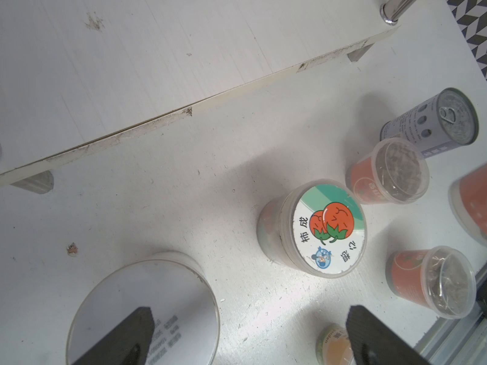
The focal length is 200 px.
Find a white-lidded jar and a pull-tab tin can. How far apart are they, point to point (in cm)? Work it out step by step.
White-lidded jar: at (311, 223), depth ≈ 17.9 cm
Pull-tab tin can: at (439, 126), depth ≈ 25.8 cm
Difference across the image ≈ 21.6 cm
Depth difference = 25.8 - 17.9 = 7.9 cm
Straight-line distance = sqrt(difference across the image^2 + depth difference^2) = sqrt(21.6^2 + 7.9^2) = 23.0 cm
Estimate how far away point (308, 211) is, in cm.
18.1
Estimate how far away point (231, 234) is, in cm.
24.6
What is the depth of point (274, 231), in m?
0.202
